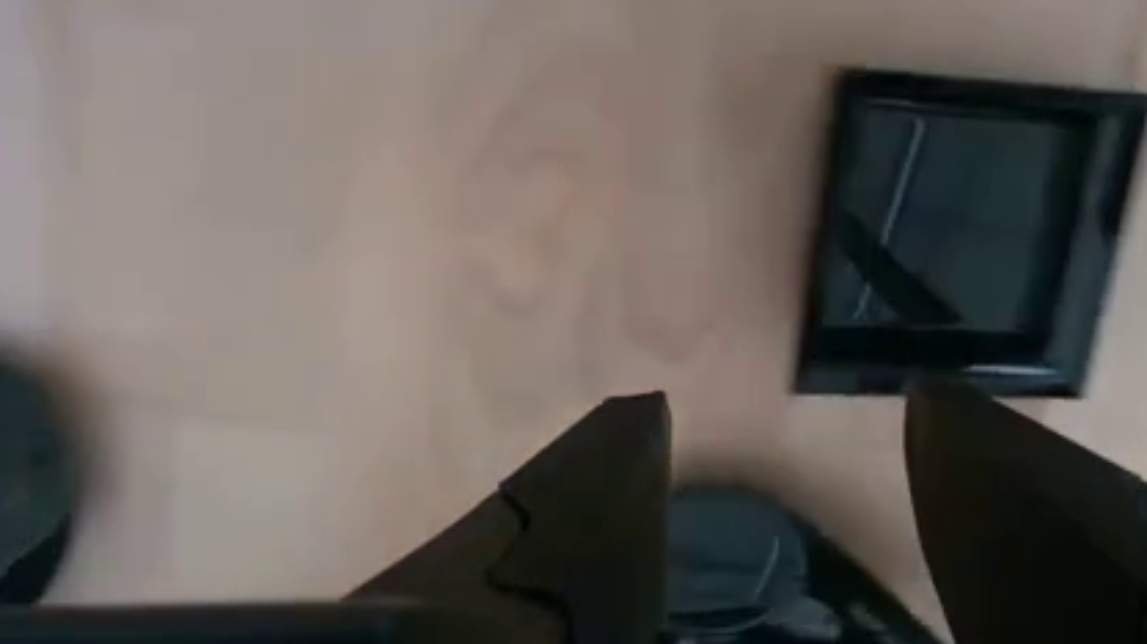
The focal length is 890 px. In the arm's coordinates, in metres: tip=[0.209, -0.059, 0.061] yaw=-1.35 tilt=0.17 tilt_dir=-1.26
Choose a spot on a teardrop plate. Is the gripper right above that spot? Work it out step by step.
Teardrop plate: at (757, 598)
Where the gripper would land: (687, 226)
Gap right in the image ≈ 0.012 m
Gap up in the image ≈ -0.081 m
Image right, in the arm's axes = (cos(yaw), sin(yaw)) = (cos(-1.35), sin(-1.35)) = (0.219, -0.976)
Image up, in the arm's axes = (-sin(yaw), cos(yaw)) = (0.976, 0.219)
Move = gap right × image right + gap up × image up = 0.012 × (0.219, -0.976) + (-0.081) × (0.976, 0.219) = (-0.076, -0.029) m
Goal = tip + move = (0.209, -0.059) + (-0.076, -0.029) = (0.133, -0.088) m
Distance to move = √((-0.076)² + (-0.029)²) = 0.081 m
Lined up (within 0.02 m)? 0.081 ≥ 0.02, so no
